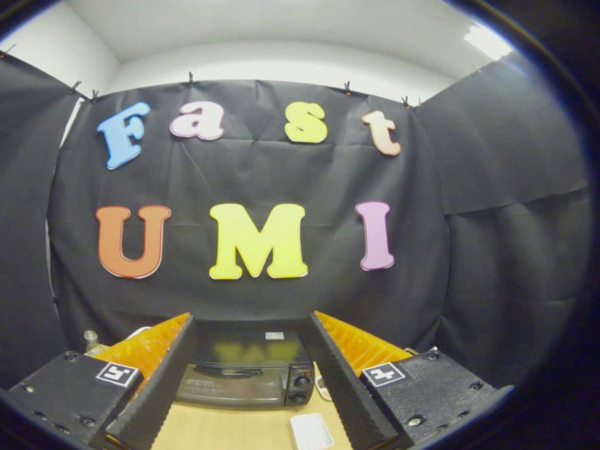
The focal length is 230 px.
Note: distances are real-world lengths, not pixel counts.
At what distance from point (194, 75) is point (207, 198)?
928 mm

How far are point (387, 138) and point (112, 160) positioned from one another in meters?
1.26

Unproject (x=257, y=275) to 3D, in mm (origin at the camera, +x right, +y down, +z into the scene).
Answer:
(-139, 199, 757)

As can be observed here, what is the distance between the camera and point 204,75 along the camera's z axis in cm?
93.5

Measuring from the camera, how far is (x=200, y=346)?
441mm

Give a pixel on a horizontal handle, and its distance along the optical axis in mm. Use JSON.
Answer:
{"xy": [227, 371], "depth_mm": 346}

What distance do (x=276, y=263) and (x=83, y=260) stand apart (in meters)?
0.75

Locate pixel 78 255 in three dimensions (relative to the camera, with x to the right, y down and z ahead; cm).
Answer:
(-82.1, 13.7, 55.4)

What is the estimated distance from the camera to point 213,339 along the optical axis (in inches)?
19.68

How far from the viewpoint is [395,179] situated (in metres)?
0.96

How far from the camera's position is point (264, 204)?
2.689 feet

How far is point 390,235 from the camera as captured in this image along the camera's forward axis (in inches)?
35.50

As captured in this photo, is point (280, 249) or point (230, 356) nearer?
point (230, 356)

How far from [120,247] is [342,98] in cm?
129.6

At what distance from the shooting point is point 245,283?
740 millimetres

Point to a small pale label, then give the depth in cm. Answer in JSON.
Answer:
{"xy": [275, 336], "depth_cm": 55.5}

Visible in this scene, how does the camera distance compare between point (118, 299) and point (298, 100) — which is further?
point (298, 100)

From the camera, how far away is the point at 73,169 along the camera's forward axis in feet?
1.90

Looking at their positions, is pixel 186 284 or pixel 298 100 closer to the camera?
pixel 186 284
